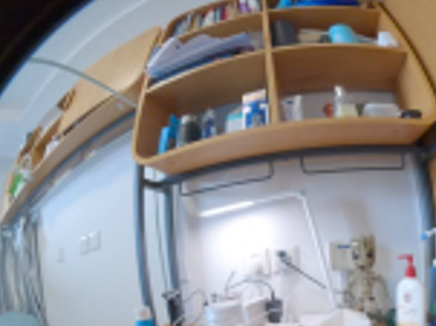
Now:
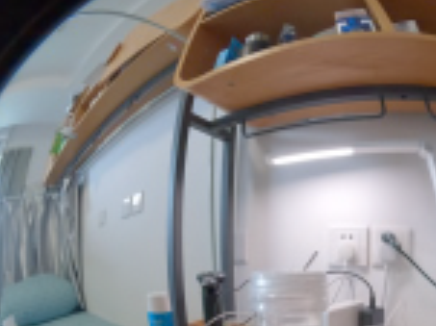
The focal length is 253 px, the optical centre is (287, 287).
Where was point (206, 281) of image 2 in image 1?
[170, 297]
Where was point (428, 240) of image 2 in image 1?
[308, 252]
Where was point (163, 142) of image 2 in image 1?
[112, 189]
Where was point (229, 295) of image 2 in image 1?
[181, 305]
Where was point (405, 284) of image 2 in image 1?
[296, 281]
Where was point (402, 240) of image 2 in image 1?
[291, 254]
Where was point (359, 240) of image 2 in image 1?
[262, 257]
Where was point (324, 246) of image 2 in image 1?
[240, 264]
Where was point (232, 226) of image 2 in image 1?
[176, 257]
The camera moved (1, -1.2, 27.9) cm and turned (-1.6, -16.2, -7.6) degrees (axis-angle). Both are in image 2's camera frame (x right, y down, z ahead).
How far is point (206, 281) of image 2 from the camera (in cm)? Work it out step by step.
Match in image 1: (170, 297)
Lens distortion: too large to triangulate
Depth ≈ 43.2 cm
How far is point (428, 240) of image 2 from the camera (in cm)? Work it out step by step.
Match in image 1: (308, 252)
Lens distortion: too large to triangulate
Depth ≈ 44.5 cm
